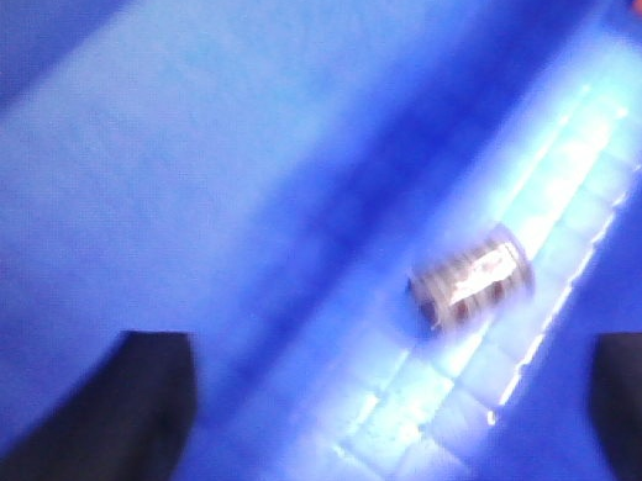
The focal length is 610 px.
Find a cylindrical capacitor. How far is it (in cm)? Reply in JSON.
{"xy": [453, 291], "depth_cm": 27.7}
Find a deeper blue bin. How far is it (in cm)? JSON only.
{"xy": [256, 127], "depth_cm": 31.2}
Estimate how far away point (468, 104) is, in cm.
31.4
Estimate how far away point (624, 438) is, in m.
0.093
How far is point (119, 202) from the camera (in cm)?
28.1
